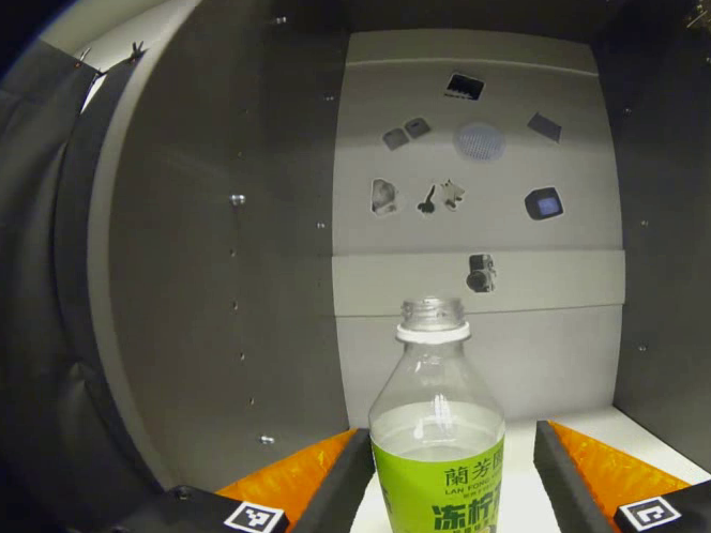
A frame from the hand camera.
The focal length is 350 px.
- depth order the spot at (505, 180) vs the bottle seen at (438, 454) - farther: the spot at (505, 180)
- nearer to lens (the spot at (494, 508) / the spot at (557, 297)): the spot at (494, 508)
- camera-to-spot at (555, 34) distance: 34 cm
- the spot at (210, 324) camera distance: 17 cm
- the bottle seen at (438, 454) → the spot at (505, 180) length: 35 cm
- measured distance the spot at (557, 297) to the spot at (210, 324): 35 cm
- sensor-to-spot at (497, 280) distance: 35 cm
